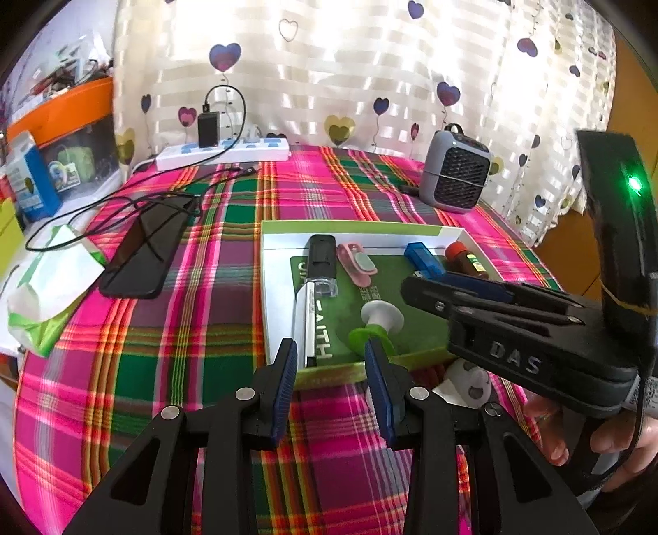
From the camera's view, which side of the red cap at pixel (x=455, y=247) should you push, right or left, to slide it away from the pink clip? left
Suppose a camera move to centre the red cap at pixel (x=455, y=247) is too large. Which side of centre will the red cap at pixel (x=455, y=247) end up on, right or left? left
